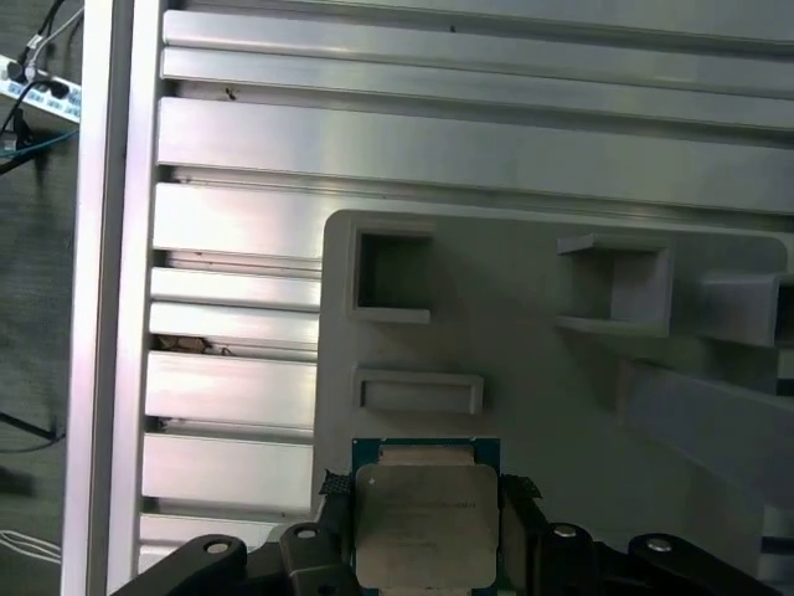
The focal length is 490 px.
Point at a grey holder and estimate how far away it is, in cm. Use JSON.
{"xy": [622, 282], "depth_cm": 21.7}
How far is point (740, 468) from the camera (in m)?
0.15
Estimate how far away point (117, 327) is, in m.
0.23
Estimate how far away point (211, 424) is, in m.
0.23
